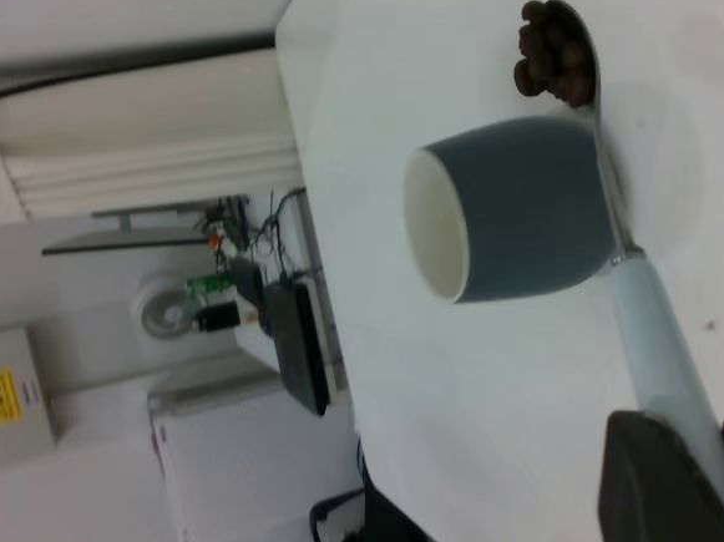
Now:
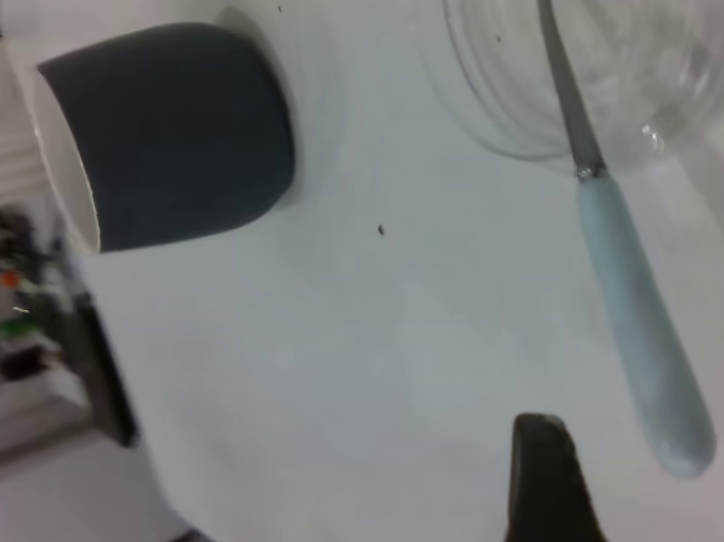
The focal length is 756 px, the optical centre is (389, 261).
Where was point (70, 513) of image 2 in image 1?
[237, 459]
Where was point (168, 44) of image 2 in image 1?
[534, 133]
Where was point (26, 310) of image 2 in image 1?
[227, 270]
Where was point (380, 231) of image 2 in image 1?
[711, 326]
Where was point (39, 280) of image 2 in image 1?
[246, 248]
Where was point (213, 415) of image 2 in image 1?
[450, 422]
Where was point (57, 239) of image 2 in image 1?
[275, 218]
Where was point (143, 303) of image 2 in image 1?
[391, 307]
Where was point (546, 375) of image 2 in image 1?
out of view
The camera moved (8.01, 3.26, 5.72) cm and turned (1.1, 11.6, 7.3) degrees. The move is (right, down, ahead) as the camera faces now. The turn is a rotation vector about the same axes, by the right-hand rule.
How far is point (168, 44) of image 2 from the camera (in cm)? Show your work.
Match in image 1: (534, 133)
Lens distortion: small
Without the rotation = (534, 133) rotated by (-1.1, -11.6, -7.3) degrees = (363, 142)
Shift in x = 363 - 168 = 195 px
Pixels from centre = 363 - 389 = -26 px
Depth = (focal length * move right - pixels from centre * move ahead) / shift = (756 * 8.01 - (-26) * 5.72) / 195 = (6055.56 - (-148.72)) / 195 = 6204.28 / 195 = 31.8 cm
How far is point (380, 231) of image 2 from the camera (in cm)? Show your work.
Match in image 1: (711, 326)
Lens distortion: small
Without the rotation = (711, 326) rotated by (-1.1, -11.6, -7.3) degrees = (549, 307)
Shift in x = 549 - 380 = 169 px
Pixels from centre = 549 - 389 = 160 px
Depth = (focal length * move right - pixels from centre * move ahead) / shift = (756 * 8.01 - 160 * 5.72) / 169 = (6055.56 - 915.2) / 169 = 5140.36 / 169 = 30.4 cm
